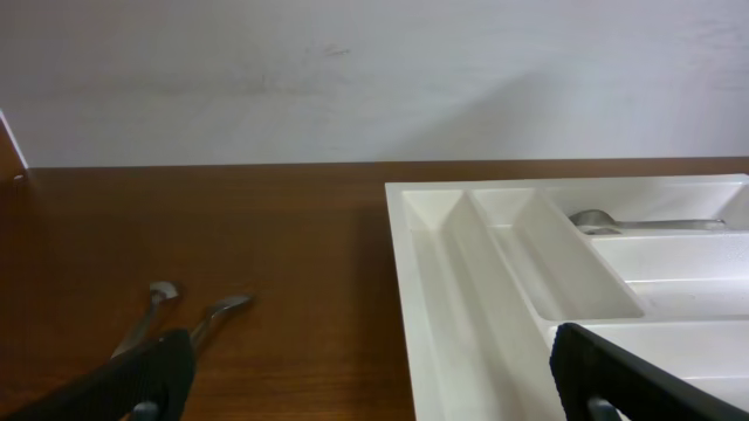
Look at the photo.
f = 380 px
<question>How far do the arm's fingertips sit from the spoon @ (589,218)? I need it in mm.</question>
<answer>about 425mm</answer>
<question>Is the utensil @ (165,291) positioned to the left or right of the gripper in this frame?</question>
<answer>left</answer>
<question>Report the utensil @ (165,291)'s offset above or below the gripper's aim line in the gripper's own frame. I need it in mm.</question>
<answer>150mm down</answer>
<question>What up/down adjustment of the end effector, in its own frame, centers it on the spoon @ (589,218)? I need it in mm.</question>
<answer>128mm down</answer>
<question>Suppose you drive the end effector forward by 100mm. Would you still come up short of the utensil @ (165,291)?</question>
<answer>yes</answer>
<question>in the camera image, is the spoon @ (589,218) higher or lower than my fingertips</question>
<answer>higher</answer>
